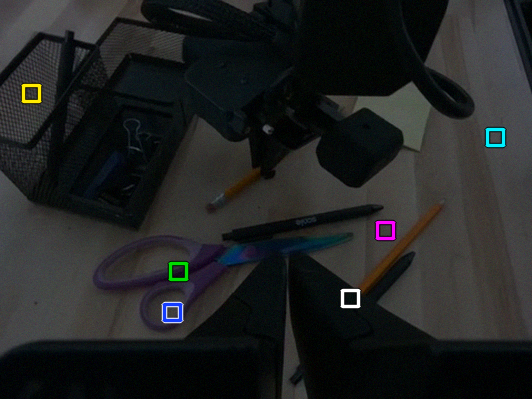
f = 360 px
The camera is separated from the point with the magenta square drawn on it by twelve inches.
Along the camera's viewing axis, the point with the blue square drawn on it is eleven inches out.
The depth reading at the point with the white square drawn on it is three inches.
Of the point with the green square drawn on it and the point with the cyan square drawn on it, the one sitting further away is the point with the cyan square drawn on it.
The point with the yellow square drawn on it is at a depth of eleven inches.
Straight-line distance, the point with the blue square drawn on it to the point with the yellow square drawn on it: eight inches.
